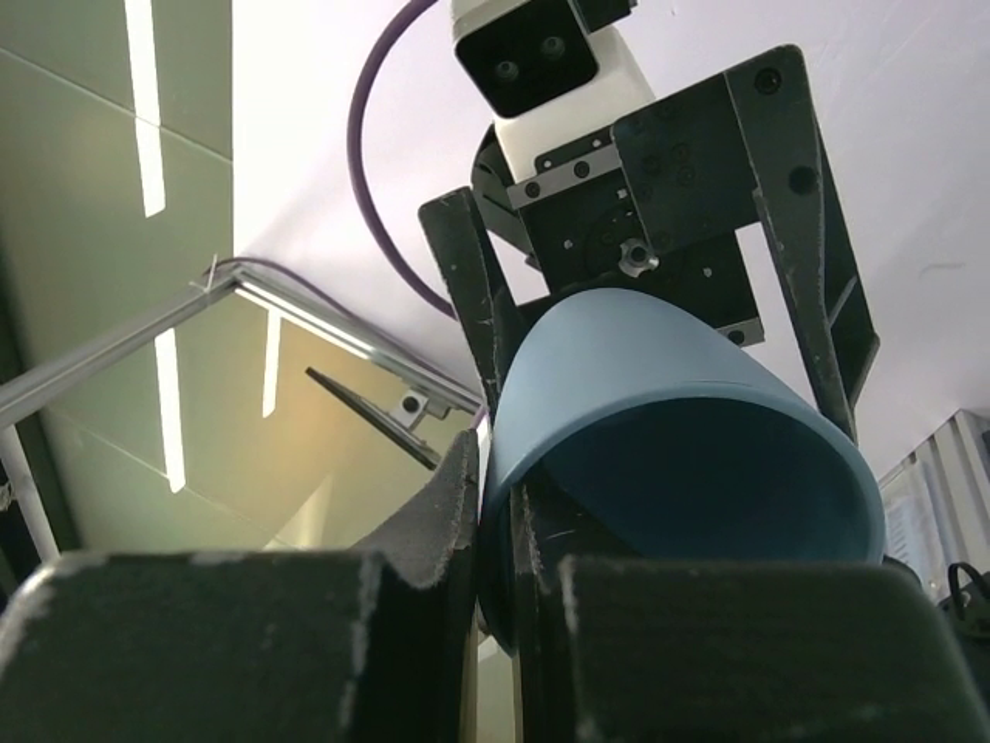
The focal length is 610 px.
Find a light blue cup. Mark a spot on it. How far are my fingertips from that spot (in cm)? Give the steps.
Where the fingertips would meet: at (490, 435), depth ≈ 14.9 cm
Light blue cup: at (686, 448), depth ≈ 18.5 cm
Ahead = object depth - fingertip depth = 18.5 - 14.9 = 3.6 cm
Right of the fingertips ≈ 6.0 cm
Down from the fingertips ≈ 0.8 cm
Distance = √(ahead² + right² + down²) = √(3.6² + 6.0² + 0.8²) = 7.0 cm
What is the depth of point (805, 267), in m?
0.17
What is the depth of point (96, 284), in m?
1.69
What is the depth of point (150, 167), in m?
1.39
